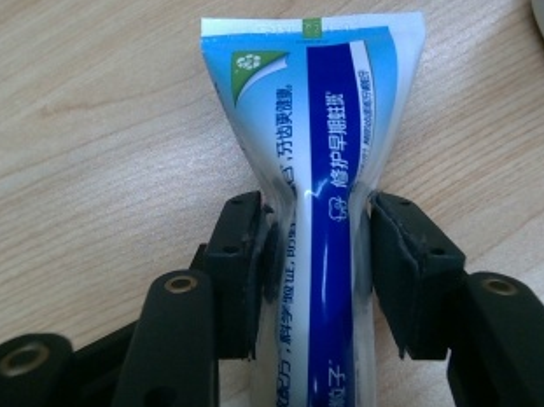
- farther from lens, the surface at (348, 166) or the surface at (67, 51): surface at (67, 51)
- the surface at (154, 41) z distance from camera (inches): 5.0
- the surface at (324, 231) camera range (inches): 2.5
